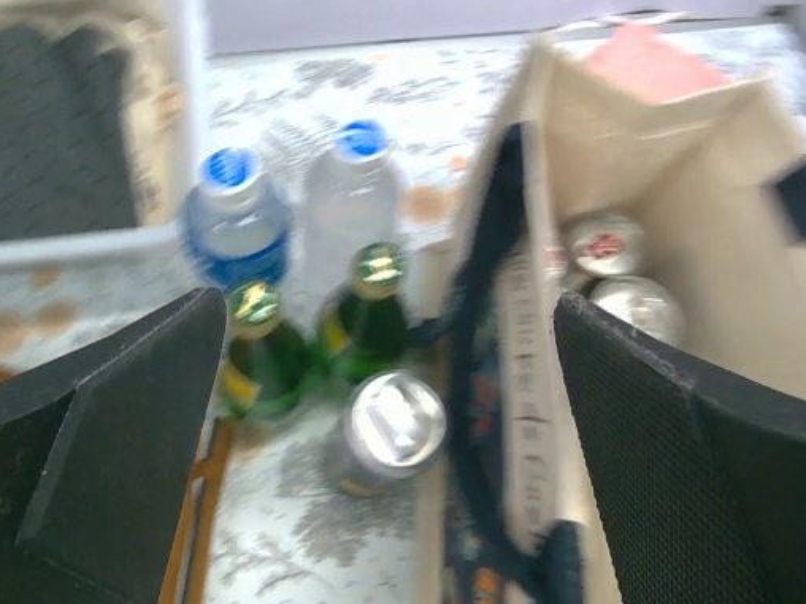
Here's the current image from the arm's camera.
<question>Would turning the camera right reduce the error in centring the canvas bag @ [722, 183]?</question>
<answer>Yes</answer>
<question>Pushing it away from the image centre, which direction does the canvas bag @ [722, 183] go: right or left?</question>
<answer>Right</answer>
